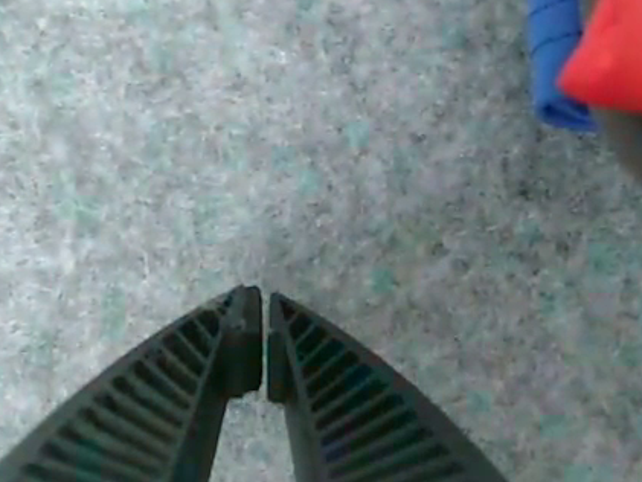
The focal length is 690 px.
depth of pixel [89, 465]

9 cm

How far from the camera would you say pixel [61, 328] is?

14 cm

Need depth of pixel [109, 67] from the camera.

14 cm

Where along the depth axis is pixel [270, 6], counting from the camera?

14 cm

